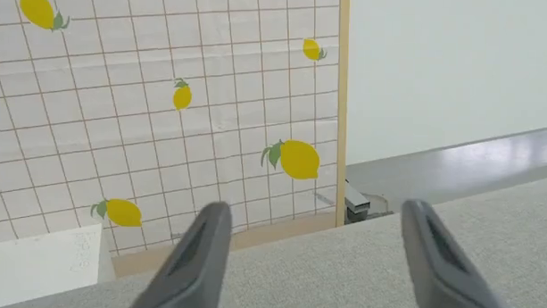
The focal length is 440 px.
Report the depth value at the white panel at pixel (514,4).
I'd say 110.9 centimetres.
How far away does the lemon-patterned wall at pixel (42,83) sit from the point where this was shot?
I'd say 67.7 centimetres.
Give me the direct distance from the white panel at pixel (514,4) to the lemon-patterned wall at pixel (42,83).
Approximately 109.5 centimetres.
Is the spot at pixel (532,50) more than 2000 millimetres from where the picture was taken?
no
